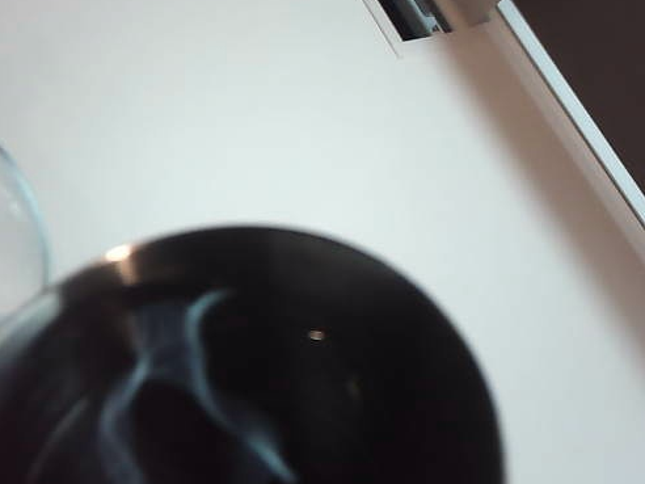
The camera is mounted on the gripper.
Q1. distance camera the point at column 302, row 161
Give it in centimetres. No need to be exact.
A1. 37 cm.

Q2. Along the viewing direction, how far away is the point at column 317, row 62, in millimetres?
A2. Approximately 414 mm.

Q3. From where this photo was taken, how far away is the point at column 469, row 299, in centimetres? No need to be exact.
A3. Maybe 39 cm.

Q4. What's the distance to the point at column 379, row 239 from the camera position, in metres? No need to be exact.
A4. The point at column 379, row 239 sits about 0.38 m away.

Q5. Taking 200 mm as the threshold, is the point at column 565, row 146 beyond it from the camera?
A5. Yes.

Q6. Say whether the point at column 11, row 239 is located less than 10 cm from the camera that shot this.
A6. No.

